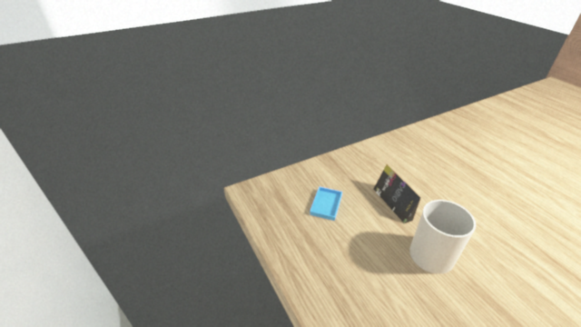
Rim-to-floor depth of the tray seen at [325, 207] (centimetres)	0.8
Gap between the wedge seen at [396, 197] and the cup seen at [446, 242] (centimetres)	3.4
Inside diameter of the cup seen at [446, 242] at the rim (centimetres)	6.3
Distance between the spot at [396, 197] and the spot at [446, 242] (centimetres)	14.3
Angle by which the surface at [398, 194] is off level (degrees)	72
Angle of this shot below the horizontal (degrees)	39
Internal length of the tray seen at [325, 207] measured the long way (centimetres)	6.2
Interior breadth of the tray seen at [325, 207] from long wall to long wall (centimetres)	4.1
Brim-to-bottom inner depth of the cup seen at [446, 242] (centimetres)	8.4
